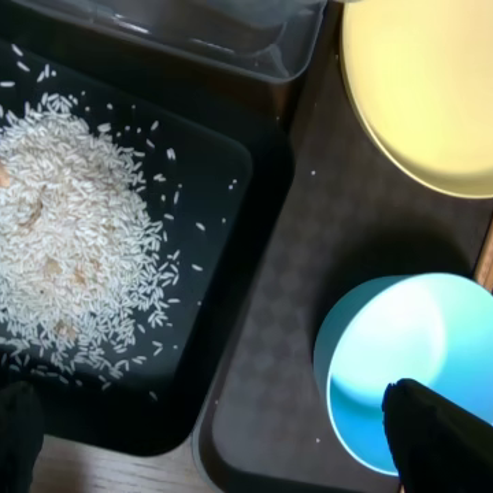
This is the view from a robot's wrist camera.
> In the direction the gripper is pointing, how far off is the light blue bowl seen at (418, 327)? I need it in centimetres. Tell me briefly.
About 17.2 centimeters along the axis.
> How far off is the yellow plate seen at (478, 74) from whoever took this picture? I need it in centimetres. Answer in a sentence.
It's roughly 28.0 centimeters from the lens.
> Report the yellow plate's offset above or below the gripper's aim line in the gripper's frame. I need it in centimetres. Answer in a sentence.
Move 4.8 centimeters up.
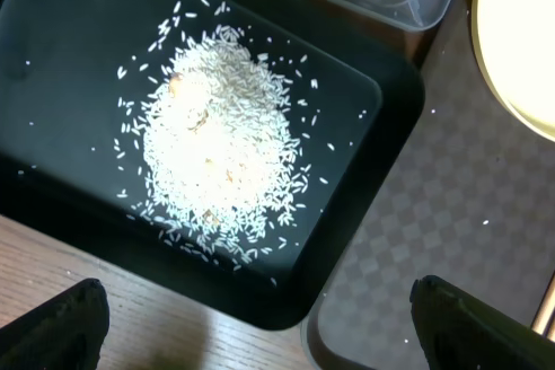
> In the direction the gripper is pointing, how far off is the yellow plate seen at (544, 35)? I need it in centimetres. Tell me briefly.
About 19.3 centimeters along the axis.
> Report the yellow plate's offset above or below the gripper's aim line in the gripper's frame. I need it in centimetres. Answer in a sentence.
Move 4.4 centimeters up.
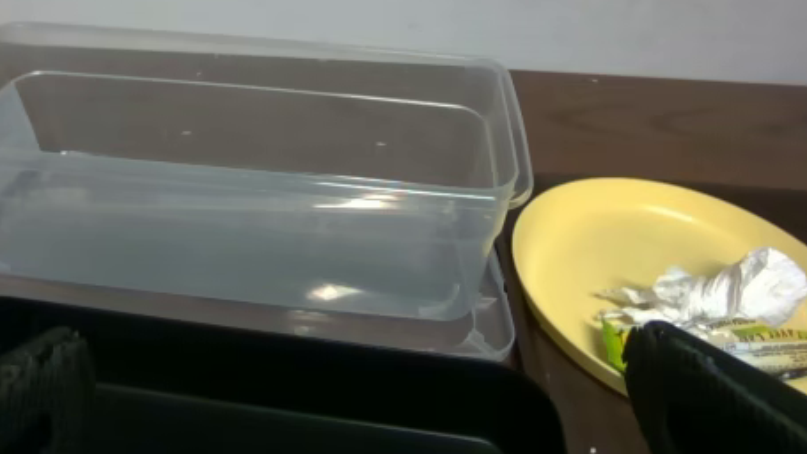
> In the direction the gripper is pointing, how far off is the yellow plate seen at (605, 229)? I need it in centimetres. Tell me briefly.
About 24.6 centimeters along the axis.
